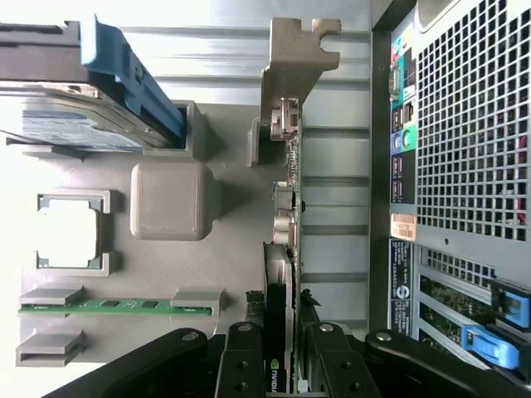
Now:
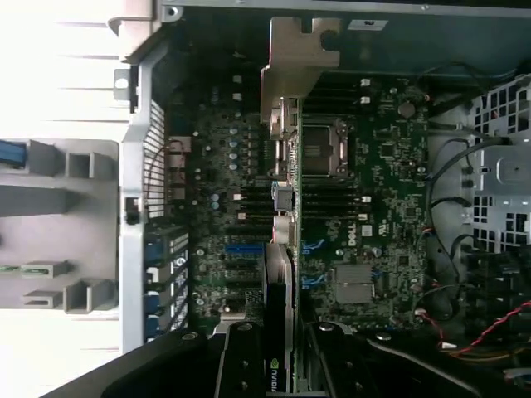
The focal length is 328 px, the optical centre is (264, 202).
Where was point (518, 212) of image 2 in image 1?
out of view
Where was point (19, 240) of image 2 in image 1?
[152, 260]
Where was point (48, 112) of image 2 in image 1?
[193, 66]
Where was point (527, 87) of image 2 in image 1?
out of view
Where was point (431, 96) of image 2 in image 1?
out of view
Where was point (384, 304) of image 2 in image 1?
out of view
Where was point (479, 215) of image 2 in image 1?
out of view
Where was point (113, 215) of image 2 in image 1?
hidden
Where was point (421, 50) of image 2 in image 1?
out of view
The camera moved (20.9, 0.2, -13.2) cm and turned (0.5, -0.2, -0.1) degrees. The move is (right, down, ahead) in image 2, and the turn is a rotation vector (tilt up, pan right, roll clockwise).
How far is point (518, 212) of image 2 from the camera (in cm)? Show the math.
Match in image 1: out of view, so can't triangulate
Depth by eye ≈ 33.6 cm
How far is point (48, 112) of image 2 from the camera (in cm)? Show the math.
Match in image 1: (193, 66)
Lens distortion: small
Corrected for the turn = (193, 66) rotated by (-0.5, 0.2, 0.1) degrees = (195, 69)
Disparity in x = 195 − 48 = 147 px
Pixels from centre = 195 − 264 = -69 px
Depth = (focal length × move right − pixels from centre × move ahead) / disparity = (328 × 20.9 − (-69) × (-13.2)) / 147 = (6855.2 − 910.8) / 147 = 5944.4 / 147 = 40.4 cm
